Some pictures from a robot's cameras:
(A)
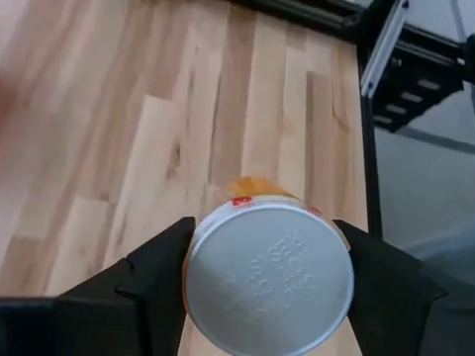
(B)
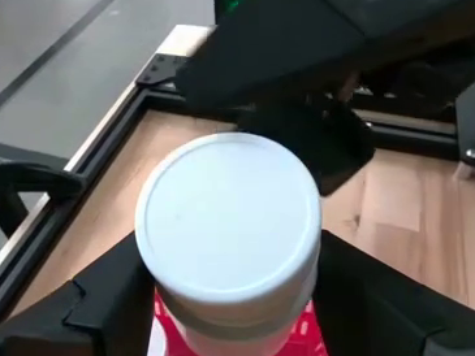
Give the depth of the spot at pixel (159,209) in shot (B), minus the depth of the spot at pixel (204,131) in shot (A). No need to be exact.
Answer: -0.33 m
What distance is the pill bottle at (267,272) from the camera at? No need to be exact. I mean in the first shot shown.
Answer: ~0.08 m
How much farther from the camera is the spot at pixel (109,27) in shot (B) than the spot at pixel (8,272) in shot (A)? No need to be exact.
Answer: 2.10 m
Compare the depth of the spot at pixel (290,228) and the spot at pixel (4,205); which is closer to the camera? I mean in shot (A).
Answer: The spot at pixel (290,228)
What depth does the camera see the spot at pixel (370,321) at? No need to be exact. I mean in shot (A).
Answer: ~0.08 m
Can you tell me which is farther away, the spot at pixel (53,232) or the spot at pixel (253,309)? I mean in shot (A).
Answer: The spot at pixel (53,232)
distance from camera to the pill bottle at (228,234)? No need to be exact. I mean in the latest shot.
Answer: ~0.08 m
